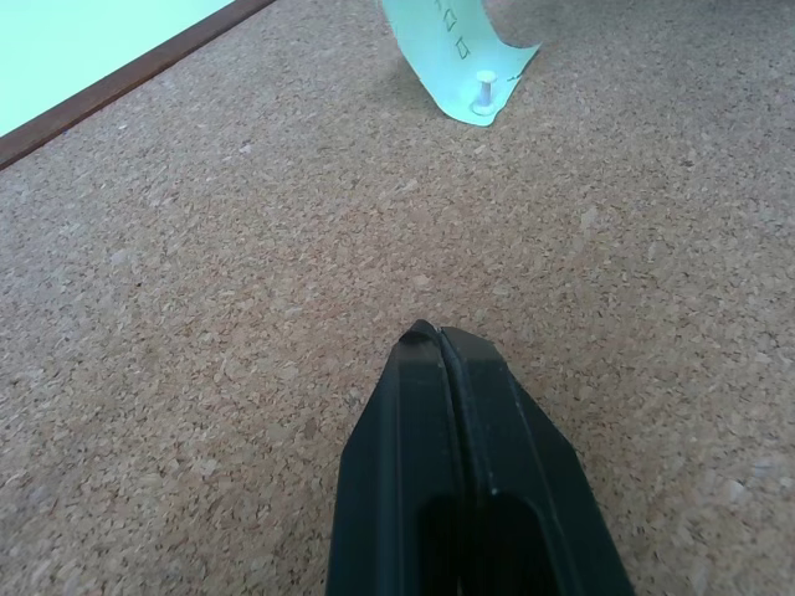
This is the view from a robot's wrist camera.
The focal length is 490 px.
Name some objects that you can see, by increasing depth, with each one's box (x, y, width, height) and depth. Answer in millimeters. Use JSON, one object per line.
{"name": "white push pin", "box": [471, 71, 26, 44], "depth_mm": 159}
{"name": "light green paper", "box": [383, 0, 156, 127], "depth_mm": 160}

